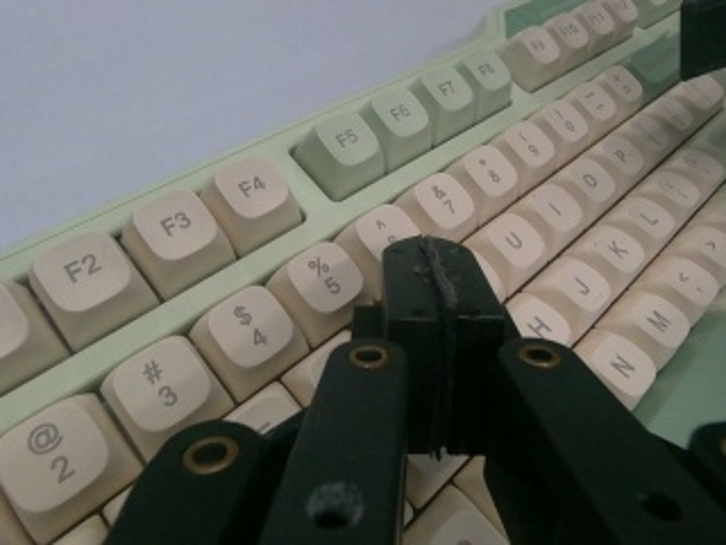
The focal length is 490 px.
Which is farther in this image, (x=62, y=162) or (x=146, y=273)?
(x=62, y=162)

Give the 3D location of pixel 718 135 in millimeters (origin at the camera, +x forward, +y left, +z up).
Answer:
(161, -119, 46)

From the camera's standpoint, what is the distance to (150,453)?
0.080 meters

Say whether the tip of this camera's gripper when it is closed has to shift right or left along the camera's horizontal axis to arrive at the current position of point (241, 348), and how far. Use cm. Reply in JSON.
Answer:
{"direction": "left", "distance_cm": 3.4}

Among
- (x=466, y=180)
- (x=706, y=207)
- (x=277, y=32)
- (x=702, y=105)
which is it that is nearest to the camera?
(x=466, y=180)

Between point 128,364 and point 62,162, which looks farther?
point 62,162

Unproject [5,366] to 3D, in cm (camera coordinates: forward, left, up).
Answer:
(8.1, 5.9, -1.6)

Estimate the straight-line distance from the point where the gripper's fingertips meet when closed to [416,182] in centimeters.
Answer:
3.2

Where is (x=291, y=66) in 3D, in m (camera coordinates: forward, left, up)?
(0.190, 0.028, 0.079)

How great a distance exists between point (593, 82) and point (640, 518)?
147 millimetres

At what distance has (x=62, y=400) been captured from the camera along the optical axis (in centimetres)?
7.9

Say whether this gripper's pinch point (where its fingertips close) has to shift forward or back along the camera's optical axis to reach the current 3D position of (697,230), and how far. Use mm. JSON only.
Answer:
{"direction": "forward", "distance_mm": 23}

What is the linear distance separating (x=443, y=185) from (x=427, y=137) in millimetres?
19

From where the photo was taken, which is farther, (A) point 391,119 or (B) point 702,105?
(B) point 702,105

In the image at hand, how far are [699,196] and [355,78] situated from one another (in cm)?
12.6

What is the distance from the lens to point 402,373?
0.064m

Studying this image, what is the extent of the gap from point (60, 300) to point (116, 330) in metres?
0.012

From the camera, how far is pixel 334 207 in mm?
117

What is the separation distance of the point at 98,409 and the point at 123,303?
2.0 cm

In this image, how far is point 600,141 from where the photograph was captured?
0.490ft

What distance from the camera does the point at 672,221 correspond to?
0.133 meters

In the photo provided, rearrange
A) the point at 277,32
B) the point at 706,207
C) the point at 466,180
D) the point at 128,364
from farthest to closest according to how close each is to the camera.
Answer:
the point at 277,32, the point at 706,207, the point at 466,180, the point at 128,364

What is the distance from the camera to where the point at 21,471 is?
7.3 cm

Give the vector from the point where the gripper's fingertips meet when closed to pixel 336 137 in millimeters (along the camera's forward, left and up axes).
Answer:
(5, 18, 39)

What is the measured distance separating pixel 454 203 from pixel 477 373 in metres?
0.055

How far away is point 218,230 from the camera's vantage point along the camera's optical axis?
10.0 cm

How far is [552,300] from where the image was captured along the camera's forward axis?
0.112m
